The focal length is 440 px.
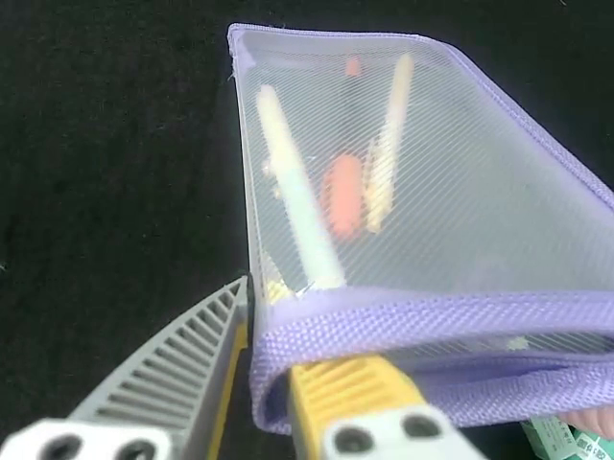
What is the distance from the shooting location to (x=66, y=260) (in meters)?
0.23

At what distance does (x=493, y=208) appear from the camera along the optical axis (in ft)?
0.65

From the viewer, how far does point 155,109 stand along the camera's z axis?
9.97 inches

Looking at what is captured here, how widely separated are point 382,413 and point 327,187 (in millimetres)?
141

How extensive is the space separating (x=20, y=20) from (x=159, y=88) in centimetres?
9.9

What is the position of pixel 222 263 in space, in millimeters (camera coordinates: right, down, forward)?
(-39, 20, 231)

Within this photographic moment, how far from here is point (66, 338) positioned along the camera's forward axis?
0.714 feet

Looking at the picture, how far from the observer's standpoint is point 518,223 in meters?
0.19

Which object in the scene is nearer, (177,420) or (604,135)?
(177,420)

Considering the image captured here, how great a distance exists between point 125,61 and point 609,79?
29.9 cm

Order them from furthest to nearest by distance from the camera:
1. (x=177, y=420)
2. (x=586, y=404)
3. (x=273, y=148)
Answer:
1. (x=273, y=148)
2. (x=586, y=404)
3. (x=177, y=420)

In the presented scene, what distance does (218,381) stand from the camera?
0.317ft

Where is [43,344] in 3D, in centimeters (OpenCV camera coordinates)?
(-12.5, 5.9, 21.7)

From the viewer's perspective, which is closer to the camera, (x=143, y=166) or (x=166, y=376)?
(x=166, y=376)

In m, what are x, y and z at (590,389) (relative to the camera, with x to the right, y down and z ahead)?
(0.081, 0.046, 0.120)

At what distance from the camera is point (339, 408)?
81mm

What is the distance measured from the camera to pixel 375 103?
23.7 cm

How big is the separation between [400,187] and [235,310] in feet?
0.39

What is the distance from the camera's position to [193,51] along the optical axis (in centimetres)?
26.5

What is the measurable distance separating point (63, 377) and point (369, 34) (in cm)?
25.8

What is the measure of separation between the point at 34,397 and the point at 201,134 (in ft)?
0.52

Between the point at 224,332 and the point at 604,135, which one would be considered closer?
the point at 224,332

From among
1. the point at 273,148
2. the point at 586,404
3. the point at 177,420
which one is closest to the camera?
the point at 177,420
